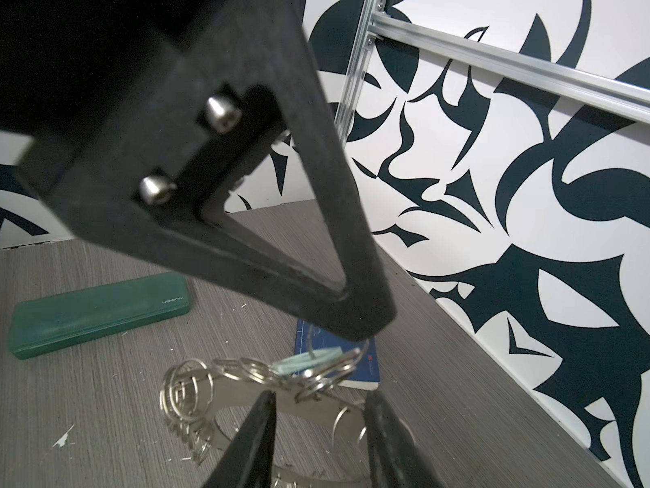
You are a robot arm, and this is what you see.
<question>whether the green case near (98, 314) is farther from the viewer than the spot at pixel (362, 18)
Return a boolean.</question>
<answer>false</answer>
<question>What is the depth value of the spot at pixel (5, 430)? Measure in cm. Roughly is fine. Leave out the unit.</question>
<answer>28</answer>
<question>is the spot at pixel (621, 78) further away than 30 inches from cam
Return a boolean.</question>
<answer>false</answer>
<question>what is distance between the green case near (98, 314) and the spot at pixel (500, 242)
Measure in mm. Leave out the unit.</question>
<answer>658</answer>
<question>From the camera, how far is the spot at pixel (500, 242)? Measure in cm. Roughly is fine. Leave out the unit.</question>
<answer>51</answer>
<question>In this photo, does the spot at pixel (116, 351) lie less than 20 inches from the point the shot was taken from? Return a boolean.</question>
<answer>true</answer>
